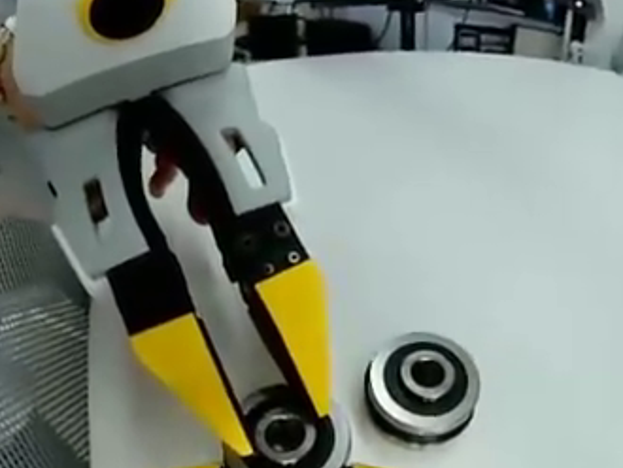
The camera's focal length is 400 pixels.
[INFO] depth to the spot at pixel (391, 455) (centimeters): 12.5
[INFO] measured depth of the spot at pixel (31, 33) (centimeters): 8.6
[INFO] est. distance the held wheel at (287, 442) to the spot at pixel (480, 204) (centimeters): 20.1
[INFO] the held wheel at (287, 442) depth (centimeters): 11.5
[INFO] measured distance the spot at pixel (31, 33) to the spot at pixel (404, 112) (centimeters): 35.2
[INFO] the spot at pixel (336, 157) camera distance (centimeters): 30.2
[INFO] depth reading for the spot at pixel (404, 112) (centimeters): 38.5
[INFO] depth of the spot at pixel (455, 46) (centimeters): 185.6
